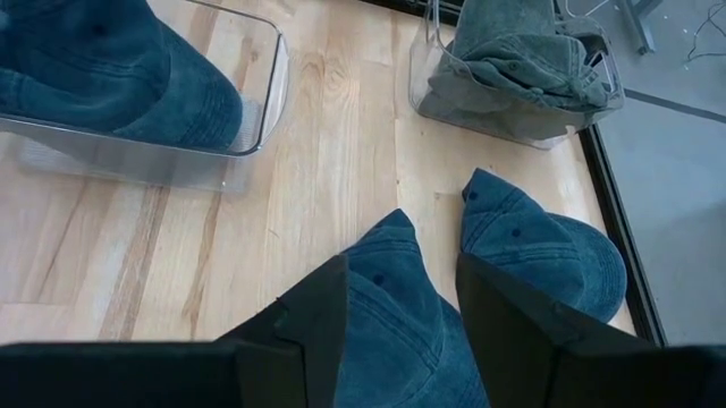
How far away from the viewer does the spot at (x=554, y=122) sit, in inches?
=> about 17.9 in
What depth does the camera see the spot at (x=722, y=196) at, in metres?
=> about 1.993 m
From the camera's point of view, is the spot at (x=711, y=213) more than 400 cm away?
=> no
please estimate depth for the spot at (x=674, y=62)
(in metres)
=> about 2.444 m
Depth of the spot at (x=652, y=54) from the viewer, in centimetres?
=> about 240.8 cm
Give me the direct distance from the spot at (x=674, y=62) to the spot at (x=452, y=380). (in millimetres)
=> about 3150 mm
